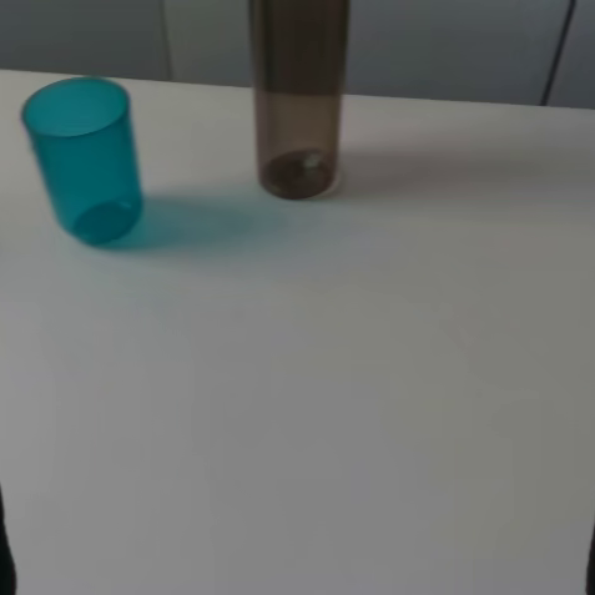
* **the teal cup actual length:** 11.4cm.
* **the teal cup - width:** 6.4cm.
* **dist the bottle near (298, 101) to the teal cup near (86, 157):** 14.7cm.
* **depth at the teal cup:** 48.8cm.
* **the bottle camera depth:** 51.2cm.
